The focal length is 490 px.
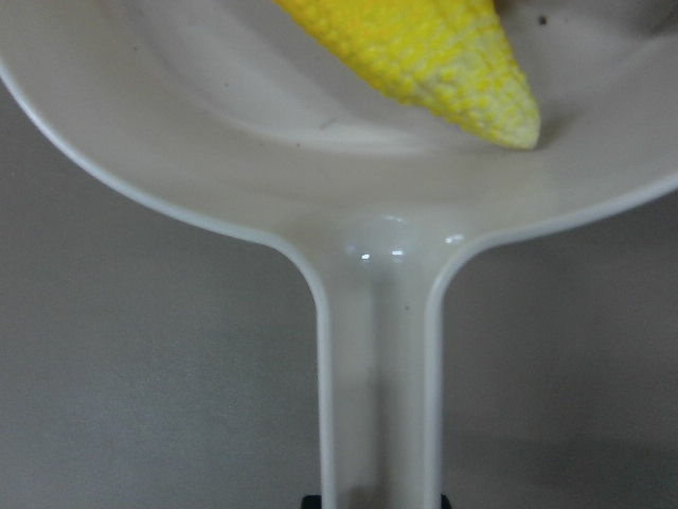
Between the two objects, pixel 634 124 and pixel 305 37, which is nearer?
pixel 634 124

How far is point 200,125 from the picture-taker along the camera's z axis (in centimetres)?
16.4

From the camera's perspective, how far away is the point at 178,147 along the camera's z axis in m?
0.152

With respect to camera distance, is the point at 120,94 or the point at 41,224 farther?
the point at 41,224

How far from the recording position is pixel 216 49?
17.1cm

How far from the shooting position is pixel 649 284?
17.5cm

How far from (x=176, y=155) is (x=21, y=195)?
0.384ft

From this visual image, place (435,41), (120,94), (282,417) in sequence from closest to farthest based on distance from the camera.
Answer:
(435,41)
(120,94)
(282,417)

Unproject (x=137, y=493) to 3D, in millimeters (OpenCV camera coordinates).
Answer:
(-115, 135, 280)

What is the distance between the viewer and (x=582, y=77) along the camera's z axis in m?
0.150

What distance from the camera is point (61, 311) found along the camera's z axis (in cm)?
24.2

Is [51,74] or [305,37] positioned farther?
[305,37]

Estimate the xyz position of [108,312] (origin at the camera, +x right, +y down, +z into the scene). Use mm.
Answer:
(-111, 26, 236)

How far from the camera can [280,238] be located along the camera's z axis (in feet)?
0.417

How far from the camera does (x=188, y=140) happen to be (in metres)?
0.157

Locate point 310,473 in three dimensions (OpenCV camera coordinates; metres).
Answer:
(-0.014, 0.107, 0.243)

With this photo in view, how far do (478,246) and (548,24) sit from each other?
79mm

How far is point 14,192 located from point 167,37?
110 mm

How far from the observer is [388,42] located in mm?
128

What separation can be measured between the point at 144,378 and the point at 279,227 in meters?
0.158

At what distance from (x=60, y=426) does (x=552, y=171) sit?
0.284m

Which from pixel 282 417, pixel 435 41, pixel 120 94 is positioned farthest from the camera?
pixel 282 417

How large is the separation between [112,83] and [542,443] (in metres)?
0.214
